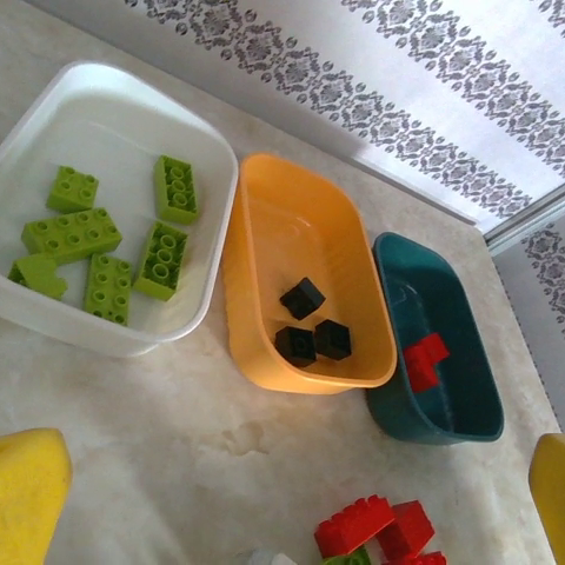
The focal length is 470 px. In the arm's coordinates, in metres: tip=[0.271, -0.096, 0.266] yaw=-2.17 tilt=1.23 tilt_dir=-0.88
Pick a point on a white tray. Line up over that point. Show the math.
White tray: at (104, 105)
Spot straight below the gripper: below the picture
Offset right in the picture ~ -0.062 m
Offset up in the picture ~ 0.353 m
Picture right, in the arm's axes = (cos(yaw), sin(yaw)) = (cos(-2.17), sin(-2.17)) = (-0.564, -0.826)
Picture up, in the arm's axes = (-sin(yaw), cos(yaw)) = (0.826, -0.564)
Move = offset right * picture right + offset up * picture up = -0.062 * (-0.564, -0.826) + 0.353 * (0.826, -0.564) = (0.327, -0.148) m
New position = tip + move = (0.271, -0.096) + (0.327, -0.148) = (0.598, -0.244) m
Distance to move = sqrt(0.327**2 + (-0.148)**2) = 0.359 m
Already lined up (within 0.02 m)? 0.359 >= 0.02, so no
